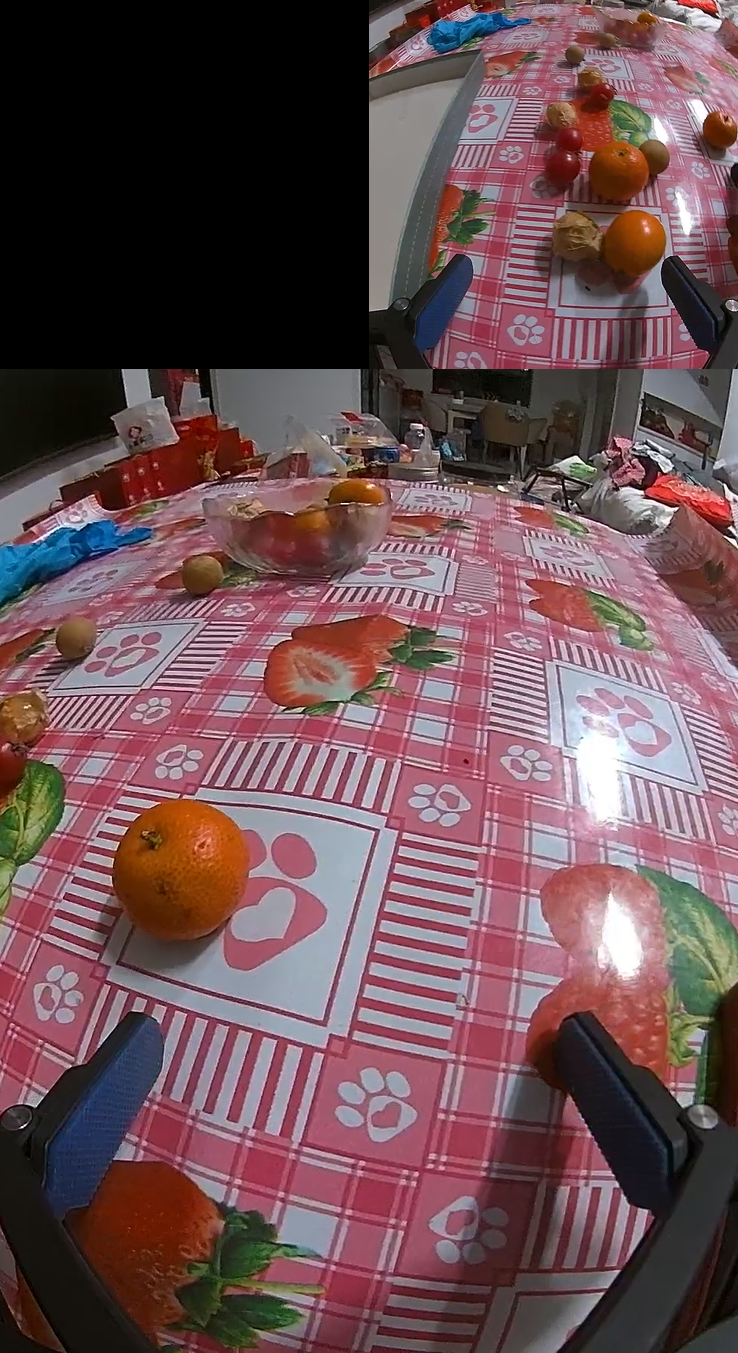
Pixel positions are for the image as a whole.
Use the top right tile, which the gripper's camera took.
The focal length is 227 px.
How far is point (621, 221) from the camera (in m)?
0.112
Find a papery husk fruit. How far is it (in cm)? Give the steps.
Location: (576, 235)
Edges: (552, 236), (602, 236)
Size in pixels = 602 - 552 = 50 px
Physical size ≈ 2.7 cm
Distance = focal length * physical size / size in pixels = 227 * 2.7 / 50 = 12.3 cm
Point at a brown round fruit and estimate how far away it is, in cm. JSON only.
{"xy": [654, 156], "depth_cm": 15.1}
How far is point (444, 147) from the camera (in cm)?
15.0
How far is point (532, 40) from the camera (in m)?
0.318
